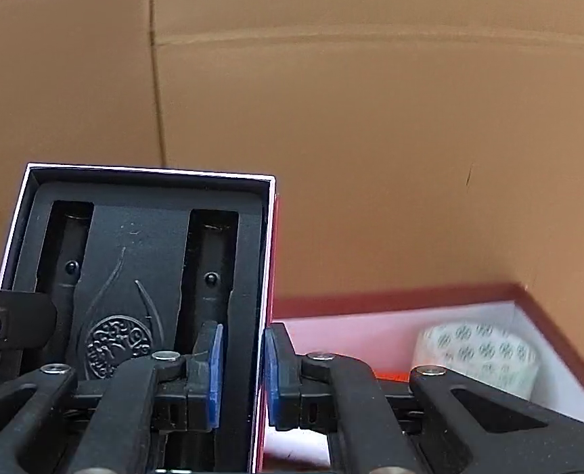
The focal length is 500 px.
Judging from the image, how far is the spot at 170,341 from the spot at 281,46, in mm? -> 195 mm
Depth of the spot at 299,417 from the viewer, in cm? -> 9.3 cm
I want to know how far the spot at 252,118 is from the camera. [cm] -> 28.3 cm
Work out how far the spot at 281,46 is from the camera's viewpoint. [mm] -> 269 mm
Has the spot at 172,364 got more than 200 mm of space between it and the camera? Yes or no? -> no
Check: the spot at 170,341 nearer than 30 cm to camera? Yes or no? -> yes
